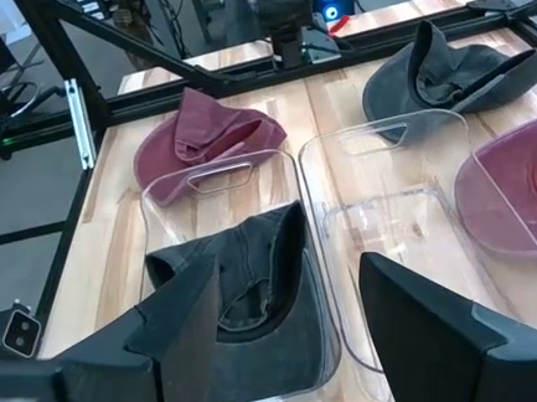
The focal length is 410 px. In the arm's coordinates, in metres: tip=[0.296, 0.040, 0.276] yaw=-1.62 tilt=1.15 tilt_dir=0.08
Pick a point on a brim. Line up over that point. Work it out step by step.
Brim: pixel (528, 220)
Where the gripper would land: below the image
Error right in the image ≈ 0.198 m
Error up in the image ≈ 0.214 m
Image right, in the arm's axes = (cos(yaw), sin(yaw)) = (cos(-1.62), sin(-1.62)) = (-0.049, -0.999)
Image up, in the arm's axes = (-sin(yaw), cos(yaw)) = (0.999, -0.049)
Move = error right · image right + error up · image up = 0.198 · (-0.049, -0.999) + 0.214 · (0.999, -0.049) = (0.204, -0.208) m
Target = tip + move = (0.296, 0.040) + (0.204, -0.208) = (0.500, -0.168) m
Distance to move = √(0.204² + (-0.208)²) = 0.291 m
Lined up already (within 0.02 m)? 0.291 ≥ 0.02, so no
